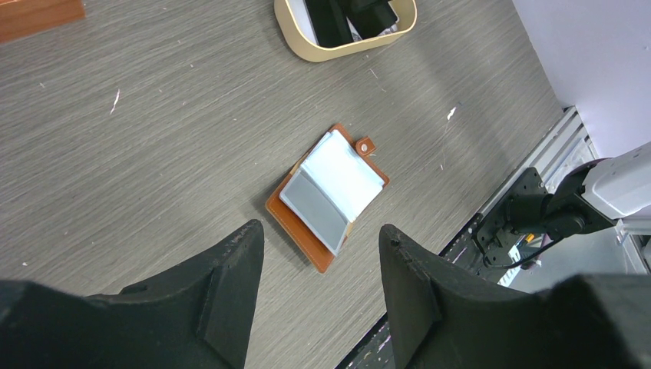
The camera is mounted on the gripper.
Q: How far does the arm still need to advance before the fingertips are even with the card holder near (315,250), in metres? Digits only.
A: 0.096
